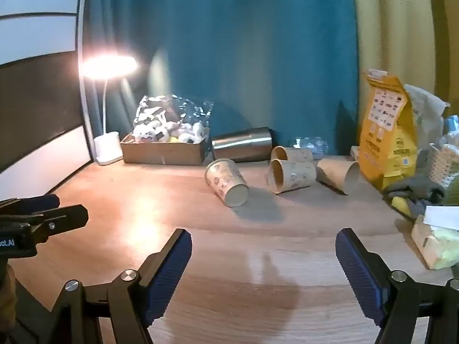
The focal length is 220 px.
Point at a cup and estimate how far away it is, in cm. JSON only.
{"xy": [223, 177], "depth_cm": 40.7}
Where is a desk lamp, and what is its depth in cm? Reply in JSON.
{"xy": [104, 67], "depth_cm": 43.5}
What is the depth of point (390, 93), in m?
0.404
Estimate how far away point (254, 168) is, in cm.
56.5
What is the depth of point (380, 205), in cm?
40.6
